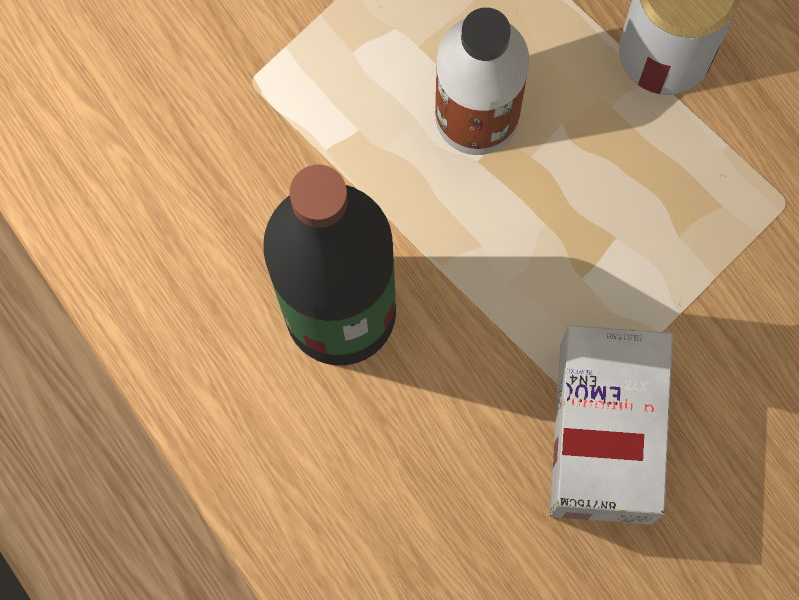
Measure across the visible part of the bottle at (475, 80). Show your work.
Real size ~ 5.8 cm
Endpoints: (436, 78), (526, 83)
Apparent size = sqrt((526 - 436)**2 + (83 - 78)**2) = 90 px
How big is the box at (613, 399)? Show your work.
Real size ~ 12.4 cm
Endpoints: (607, 520), (618, 329)
Apparent size = sqrt((618 - 607)**2 + (520 - 329)**2) = 191 px
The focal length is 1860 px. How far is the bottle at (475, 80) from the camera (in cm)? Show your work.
Distance = focal length * real size / apparent size = 1860 * 5.8 / 90 = 119.9 cm
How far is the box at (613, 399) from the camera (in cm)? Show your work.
Distance = focal length * real size / apparent size = 1860 * 12.4 / 191 = 120.8 cm
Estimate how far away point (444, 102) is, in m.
1.221
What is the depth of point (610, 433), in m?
1.182
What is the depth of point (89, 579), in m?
2.113
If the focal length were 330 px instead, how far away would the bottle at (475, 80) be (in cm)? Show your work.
Distance = focal length * real size / apparent size = 330 * 5.8 / 90 = 21.3 cm
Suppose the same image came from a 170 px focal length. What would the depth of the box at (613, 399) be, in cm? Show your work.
Distance = focal length * real size / apparent size = 170 * 12.4 / 191 = 11.0 cm
